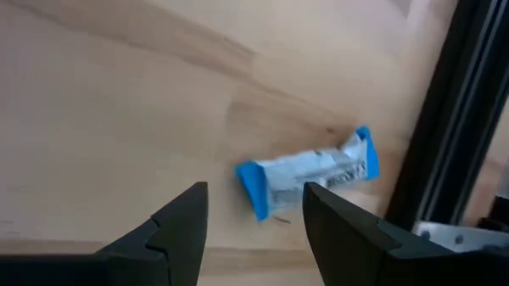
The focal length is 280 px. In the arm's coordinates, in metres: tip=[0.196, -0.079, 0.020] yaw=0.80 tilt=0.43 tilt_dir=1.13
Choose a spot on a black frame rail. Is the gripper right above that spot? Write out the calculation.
Black frame rail: pixel (467, 96)
Spot straight below the gripper: (226, 171)
Error right in the image ≈ 0.196 m
Error up in the image ≈ 0.038 m
Image right, in the arm's axes = (cos(yaw), sin(yaw)) = (cos(0.80), sin(0.80)) = (0.697, 0.717)
Image up, in the arm's axes = (-sin(yaw), cos(yaw)) = (-0.717, 0.697)
Move = error right × image right + error up × image up = 0.196 × (0.697, 0.717) + 0.038 × (-0.717, 0.697) = (0.109, 0.167) m
Goal = tip + move = (0.196, -0.079) + (0.109, 0.167) = (0.305, 0.088) m
Distance to move = √(0.109² + 0.167²) = 0.199 m
Lined up (within 0.02 m)? 0.199 ≥ 0.02, so no
